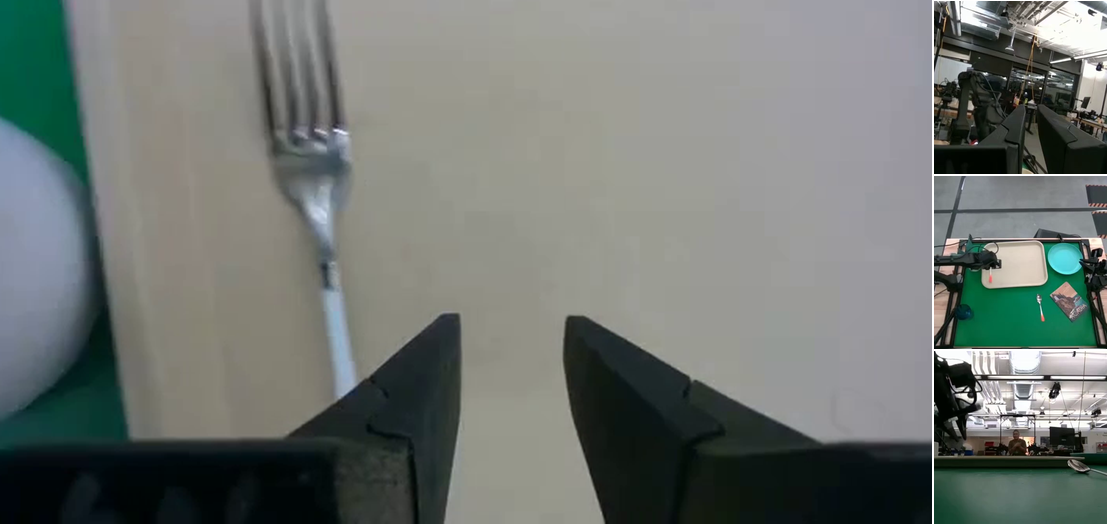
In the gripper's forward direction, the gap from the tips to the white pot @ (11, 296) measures 2.8 centimetres.
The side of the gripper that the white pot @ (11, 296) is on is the left.
